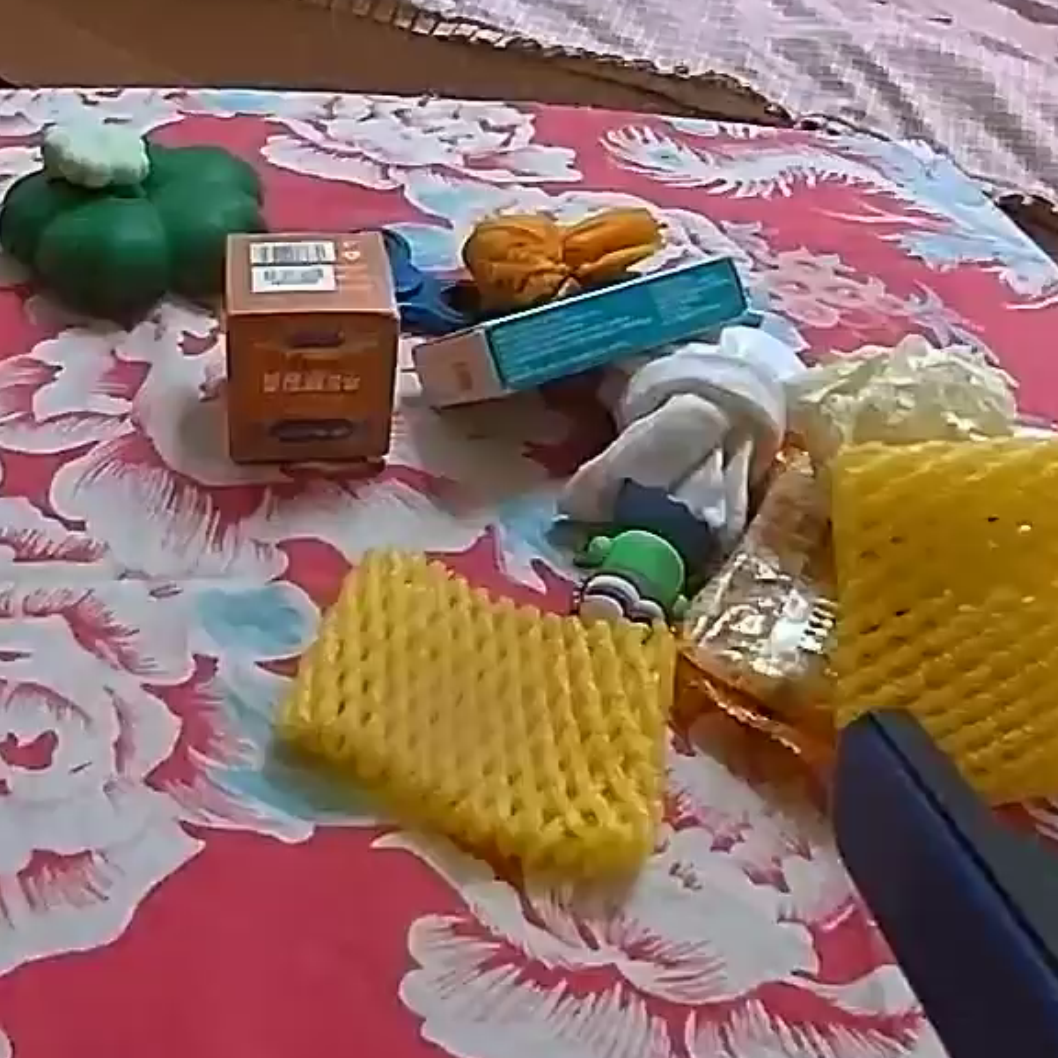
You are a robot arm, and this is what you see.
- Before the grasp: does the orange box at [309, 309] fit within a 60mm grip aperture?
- yes
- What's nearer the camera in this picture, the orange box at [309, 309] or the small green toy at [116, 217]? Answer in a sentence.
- In the depth comparison of the orange box at [309, 309] and the small green toy at [116, 217], the closer one is the orange box.
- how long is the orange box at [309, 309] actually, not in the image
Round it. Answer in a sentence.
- Lengthwise, the orange box at [309, 309] comes in at around 6cm.
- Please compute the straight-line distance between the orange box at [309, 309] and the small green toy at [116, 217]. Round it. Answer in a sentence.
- distance from the orange box at [309, 309] to the small green toy at [116, 217] is roughly 11cm
